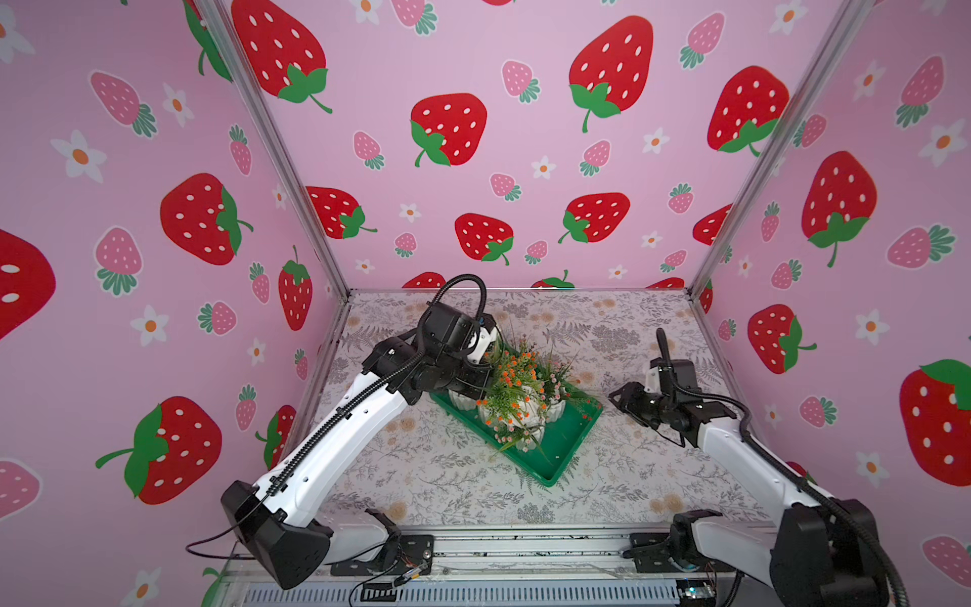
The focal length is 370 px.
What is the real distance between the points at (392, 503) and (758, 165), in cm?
120.4
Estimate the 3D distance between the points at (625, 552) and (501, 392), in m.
0.44
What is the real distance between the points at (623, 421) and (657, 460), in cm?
11.6
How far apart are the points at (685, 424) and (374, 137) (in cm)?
91.8
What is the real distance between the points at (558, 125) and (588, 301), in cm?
54.0
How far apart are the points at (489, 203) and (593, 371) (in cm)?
55.5
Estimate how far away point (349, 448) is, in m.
0.43
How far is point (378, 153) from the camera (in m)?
0.92
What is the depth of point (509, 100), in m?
0.83
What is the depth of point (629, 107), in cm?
84.6
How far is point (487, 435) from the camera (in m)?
0.86
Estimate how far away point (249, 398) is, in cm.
81.1
